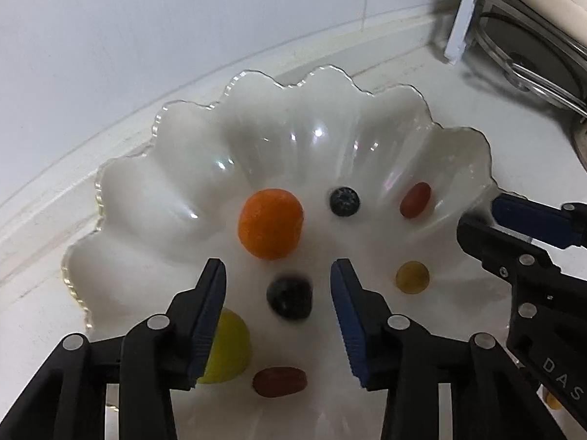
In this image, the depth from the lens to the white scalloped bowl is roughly 20.4 centimetres.
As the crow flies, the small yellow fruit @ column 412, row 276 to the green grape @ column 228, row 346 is 12.2 centimetres.
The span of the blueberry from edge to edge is 2.3 centimetres.
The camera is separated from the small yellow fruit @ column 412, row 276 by 17.5 centimetres.
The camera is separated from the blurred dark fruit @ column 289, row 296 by 16.9 centimetres.
